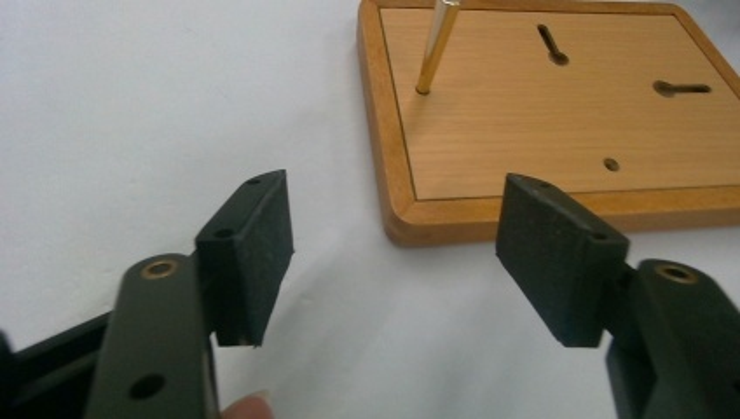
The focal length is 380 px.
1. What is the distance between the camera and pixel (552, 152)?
Around 14.0 centimeters.
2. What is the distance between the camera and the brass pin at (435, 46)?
Around 13.6 centimeters.
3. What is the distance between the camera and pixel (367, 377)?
Around 11.7 centimeters.
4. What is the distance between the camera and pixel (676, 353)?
Around 5.2 centimeters.
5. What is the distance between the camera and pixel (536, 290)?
Around 9.0 centimeters.
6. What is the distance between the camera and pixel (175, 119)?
Around 15.9 centimeters.
